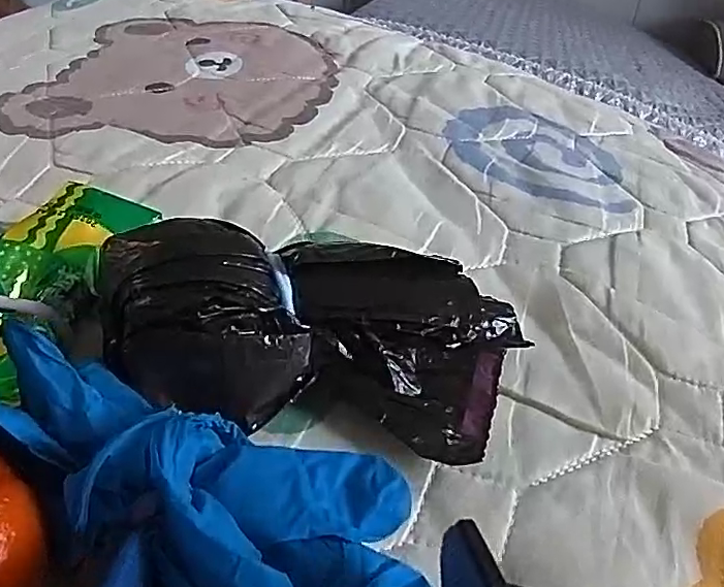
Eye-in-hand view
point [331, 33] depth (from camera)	0.461m
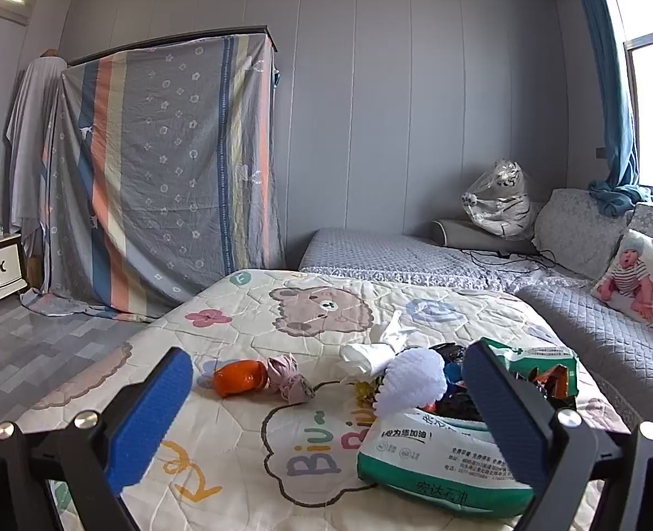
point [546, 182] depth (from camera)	2.134m
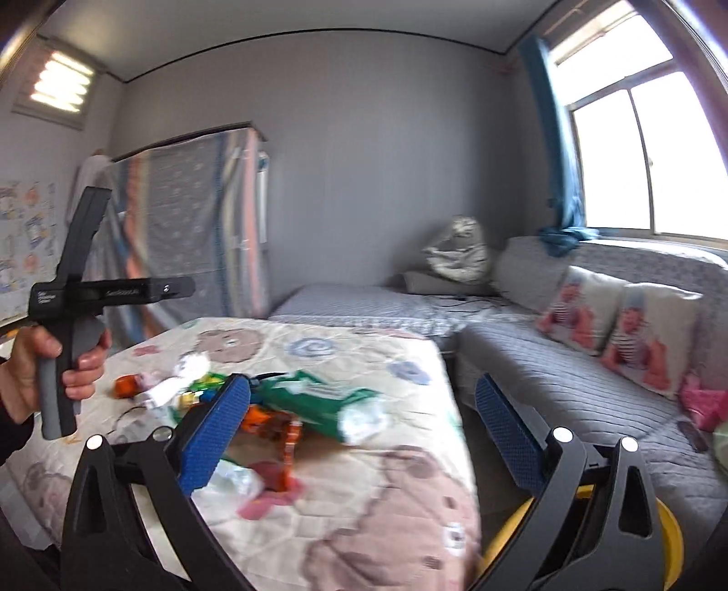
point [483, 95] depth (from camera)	1.968m
